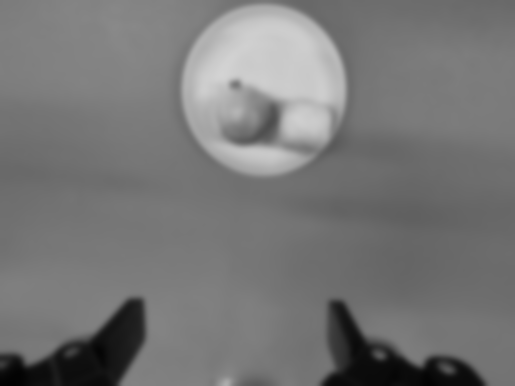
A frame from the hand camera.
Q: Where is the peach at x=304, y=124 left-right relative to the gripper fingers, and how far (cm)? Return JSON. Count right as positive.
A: {"right_cm": 7.2}
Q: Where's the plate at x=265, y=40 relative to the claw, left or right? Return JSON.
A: {"result": "right"}
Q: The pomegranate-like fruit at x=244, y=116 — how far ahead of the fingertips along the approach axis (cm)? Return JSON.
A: {"result_cm": 23.8}
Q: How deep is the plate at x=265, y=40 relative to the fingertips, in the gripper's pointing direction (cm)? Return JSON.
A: {"result_cm": 29.2}
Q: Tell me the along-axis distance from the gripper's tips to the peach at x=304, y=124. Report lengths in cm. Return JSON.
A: {"result_cm": 25.6}
